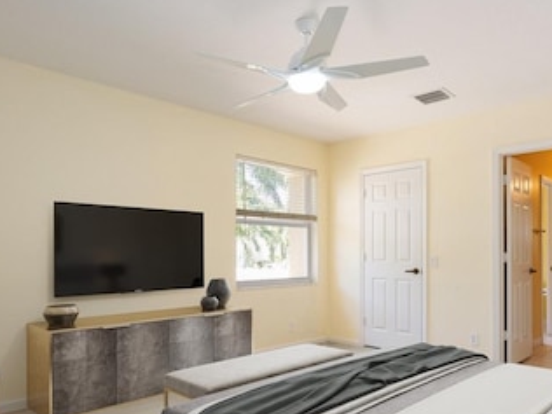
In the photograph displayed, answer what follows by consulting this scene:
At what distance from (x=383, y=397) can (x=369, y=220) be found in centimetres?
394

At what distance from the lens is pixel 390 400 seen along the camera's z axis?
6.82ft

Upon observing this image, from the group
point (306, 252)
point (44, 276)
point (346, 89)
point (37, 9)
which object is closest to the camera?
point (37, 9)

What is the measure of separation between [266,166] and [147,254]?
1.96 metres

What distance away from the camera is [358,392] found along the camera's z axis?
2087 mm

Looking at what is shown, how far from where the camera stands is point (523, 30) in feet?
10.9

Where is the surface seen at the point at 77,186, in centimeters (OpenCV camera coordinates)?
(-166, -16, 399)

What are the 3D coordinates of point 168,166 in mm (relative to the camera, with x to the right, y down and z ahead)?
(-1045, -367, 4656)

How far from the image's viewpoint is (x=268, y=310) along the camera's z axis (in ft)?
17.9

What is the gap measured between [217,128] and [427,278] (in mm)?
2814

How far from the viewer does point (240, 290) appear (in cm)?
518

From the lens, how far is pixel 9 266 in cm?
356

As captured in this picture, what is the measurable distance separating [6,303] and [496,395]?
3344 millimetres

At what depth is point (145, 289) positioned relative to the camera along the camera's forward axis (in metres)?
4.29

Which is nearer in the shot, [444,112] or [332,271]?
[444,112]

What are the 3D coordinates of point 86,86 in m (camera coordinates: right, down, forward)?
(-1.61, -1.00, 4.13)

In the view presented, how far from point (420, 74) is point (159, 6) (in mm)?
2140

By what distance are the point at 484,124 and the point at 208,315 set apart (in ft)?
10.9

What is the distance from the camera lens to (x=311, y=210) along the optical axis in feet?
20.4

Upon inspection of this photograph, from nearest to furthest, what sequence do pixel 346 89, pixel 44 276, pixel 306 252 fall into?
pixel 44 276
pixel 346 89
pixel 306 252

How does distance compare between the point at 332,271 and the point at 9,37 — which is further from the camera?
the point at 332,271

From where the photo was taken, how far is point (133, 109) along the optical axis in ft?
14.6

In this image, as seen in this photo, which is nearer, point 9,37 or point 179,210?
point 9,37
